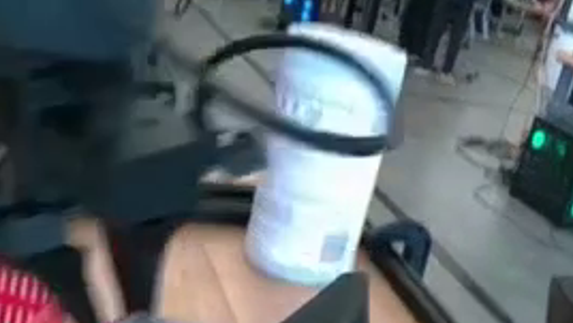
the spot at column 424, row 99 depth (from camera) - 518.1 cm.
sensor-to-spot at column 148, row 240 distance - 33.9 cm.
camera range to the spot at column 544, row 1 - 489.2 cm.
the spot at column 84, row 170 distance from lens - 28.5 cm.
